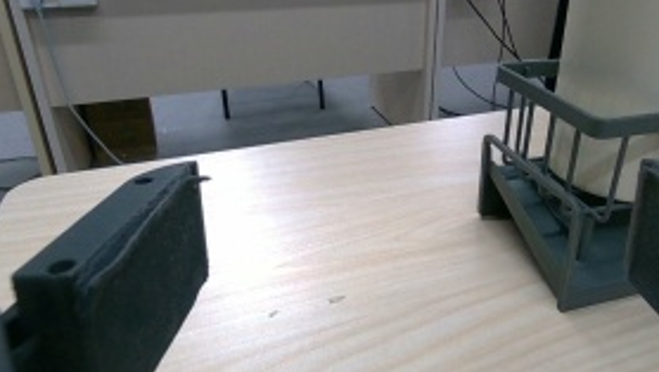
Question: For my depth test, please say which of the spot at x=98, y=145 and the spot at x=387, y=368 is the farther object.
Answer: The spot at x=98, y=145, I'd say.

Question: Compared with the spot at x=385, y=77, is the basket located at x=586, y=219 farther from the camera?
Answer: No.

Question: Where along the depth axis is the spot at x=162, y=318, counting from the camera (inches)?
Answer: About 3.3 inches from the camera.

